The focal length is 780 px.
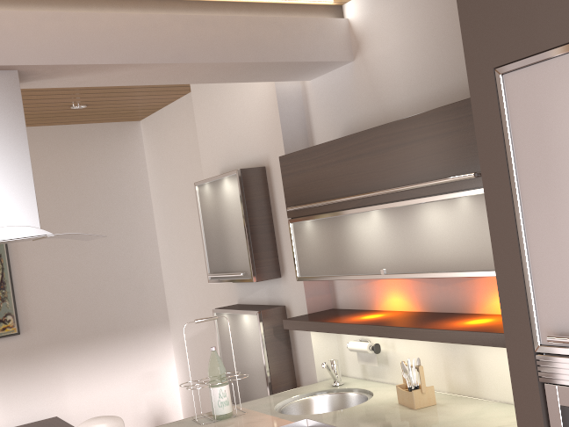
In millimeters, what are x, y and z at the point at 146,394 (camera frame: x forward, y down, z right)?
(6019, 1384, -1057)

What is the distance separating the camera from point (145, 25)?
3139 mm

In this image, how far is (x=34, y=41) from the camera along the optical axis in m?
2.93

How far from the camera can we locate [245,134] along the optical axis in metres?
4.33

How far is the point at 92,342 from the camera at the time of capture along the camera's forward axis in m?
5.86

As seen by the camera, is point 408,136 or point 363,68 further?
point 363,68

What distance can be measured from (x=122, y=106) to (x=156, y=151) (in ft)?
1.87

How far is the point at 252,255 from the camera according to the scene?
4089mm

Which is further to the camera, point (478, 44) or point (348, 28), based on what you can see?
point (348, 28)

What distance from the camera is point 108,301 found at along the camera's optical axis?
5943 millimetres

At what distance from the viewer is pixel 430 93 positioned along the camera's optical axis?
3177 mm

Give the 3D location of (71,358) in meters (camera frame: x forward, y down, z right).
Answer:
(5.78, 1.06, -1.55)

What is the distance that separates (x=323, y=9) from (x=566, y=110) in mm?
1928

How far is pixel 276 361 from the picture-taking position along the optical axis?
410cm

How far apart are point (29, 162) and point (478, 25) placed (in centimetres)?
174

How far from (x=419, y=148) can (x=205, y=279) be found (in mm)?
2913

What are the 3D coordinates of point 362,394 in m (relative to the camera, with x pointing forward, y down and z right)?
(3.61, 0.85, 0.36)

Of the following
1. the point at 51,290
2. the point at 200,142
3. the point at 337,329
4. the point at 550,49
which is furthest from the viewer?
the point at 51,290

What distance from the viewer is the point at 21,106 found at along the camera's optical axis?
116 inches

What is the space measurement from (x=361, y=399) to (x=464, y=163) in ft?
4.83

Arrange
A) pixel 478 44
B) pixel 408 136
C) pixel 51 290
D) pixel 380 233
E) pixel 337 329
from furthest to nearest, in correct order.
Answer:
pixel 51 290 → pixel 337 329 → pixel 380 233 → pixel 408 136 → pixel 478 44

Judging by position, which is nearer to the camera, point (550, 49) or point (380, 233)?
point (550, 49)

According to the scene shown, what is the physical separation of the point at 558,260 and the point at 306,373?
2.29m
